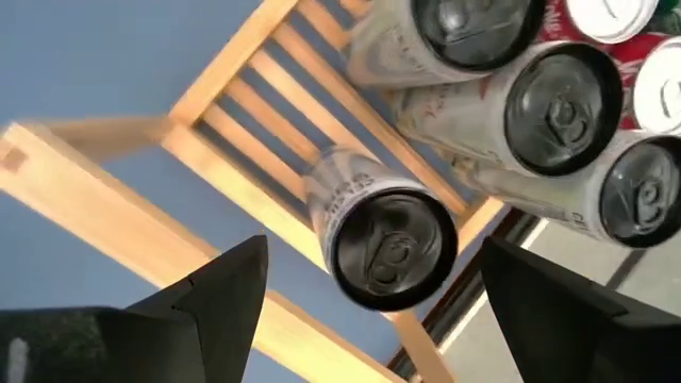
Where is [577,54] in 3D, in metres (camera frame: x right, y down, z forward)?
(0.094, -0.057, 0.138)

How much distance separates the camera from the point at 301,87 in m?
0.256

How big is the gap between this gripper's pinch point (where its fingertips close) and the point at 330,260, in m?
0.027

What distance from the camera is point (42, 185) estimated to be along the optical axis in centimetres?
9.6

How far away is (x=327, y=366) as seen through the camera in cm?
13.3

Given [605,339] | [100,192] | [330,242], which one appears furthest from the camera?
[330,242]

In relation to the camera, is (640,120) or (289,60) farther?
(289,60)

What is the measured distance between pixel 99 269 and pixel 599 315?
30.6cm

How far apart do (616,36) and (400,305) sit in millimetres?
171

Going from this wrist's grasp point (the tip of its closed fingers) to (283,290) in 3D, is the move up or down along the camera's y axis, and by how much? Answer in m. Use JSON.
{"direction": "down", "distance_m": 0.064}

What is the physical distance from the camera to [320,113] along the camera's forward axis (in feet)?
0.871

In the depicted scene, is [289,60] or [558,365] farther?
[289,60]

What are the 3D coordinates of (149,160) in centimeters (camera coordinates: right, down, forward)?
(-14.2, -2.5, 25.0)

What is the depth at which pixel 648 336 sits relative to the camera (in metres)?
0.054

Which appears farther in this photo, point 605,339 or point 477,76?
point 477,76

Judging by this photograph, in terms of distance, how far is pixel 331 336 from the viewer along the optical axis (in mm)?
135

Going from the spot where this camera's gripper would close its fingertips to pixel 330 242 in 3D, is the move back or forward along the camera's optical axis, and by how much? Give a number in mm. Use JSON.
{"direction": "forward", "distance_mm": 21}

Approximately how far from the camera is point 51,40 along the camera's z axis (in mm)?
221

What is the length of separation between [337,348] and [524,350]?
7.2 centimetres

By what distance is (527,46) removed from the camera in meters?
0.133

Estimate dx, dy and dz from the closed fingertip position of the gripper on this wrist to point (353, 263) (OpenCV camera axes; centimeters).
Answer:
(-0.7, 0.8, 2.4)

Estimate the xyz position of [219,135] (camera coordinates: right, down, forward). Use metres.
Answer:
(-0.090, -0.042, 0.247)

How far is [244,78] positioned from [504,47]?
0.179 meters

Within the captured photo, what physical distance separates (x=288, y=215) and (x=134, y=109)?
0.132 meters

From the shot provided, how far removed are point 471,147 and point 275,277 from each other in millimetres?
192

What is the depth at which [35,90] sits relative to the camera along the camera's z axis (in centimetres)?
22.5

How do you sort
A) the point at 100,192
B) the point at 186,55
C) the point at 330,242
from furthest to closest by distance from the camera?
the point at 186,55, the point at 330,242, the point at 100,192
